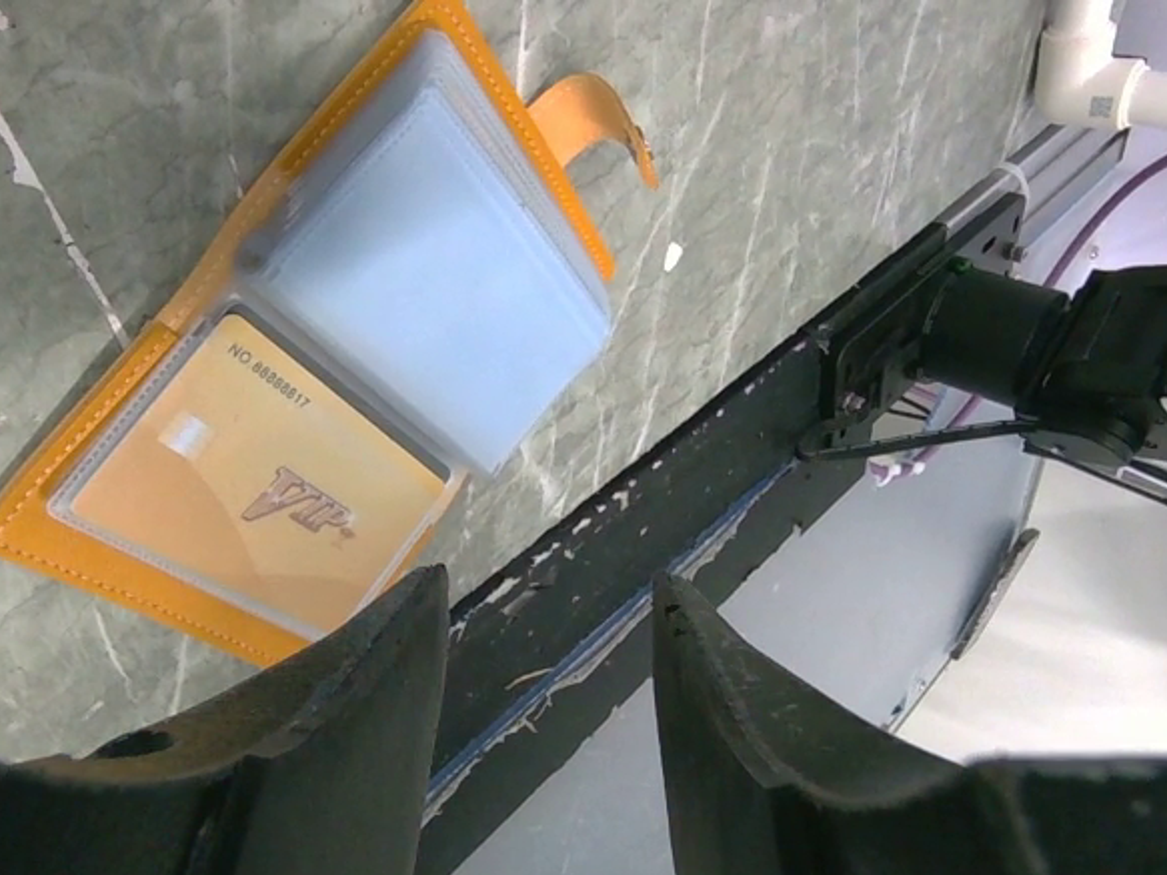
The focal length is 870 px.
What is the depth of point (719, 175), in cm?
30.4
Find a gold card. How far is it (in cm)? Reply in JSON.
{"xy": [253, 489], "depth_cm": 20.6}
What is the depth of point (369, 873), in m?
0.09
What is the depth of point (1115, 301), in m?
0.40
